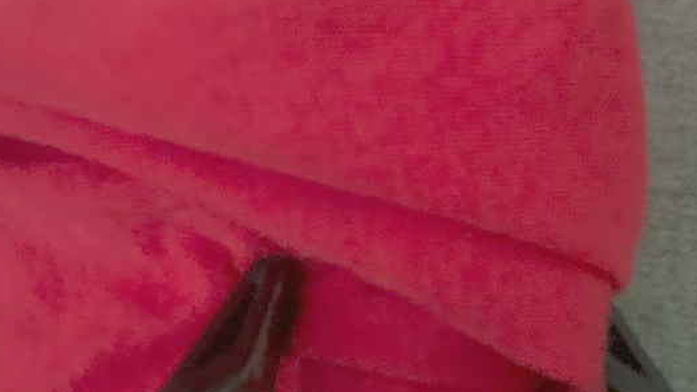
the spot at 661,150 range from camera	0.098 m.
camera depth of the spot at 247,363	0.085 m.
distance between the spot at 247,363 and the spot at 679,118	0.074 m.
camera-to-spot at 669,363 distance	0.095 m.
sensor-to-spot at 679,118 distance	0.098 m.
the spot at 669,363 distance from the spot at 661,150	0.033 m.
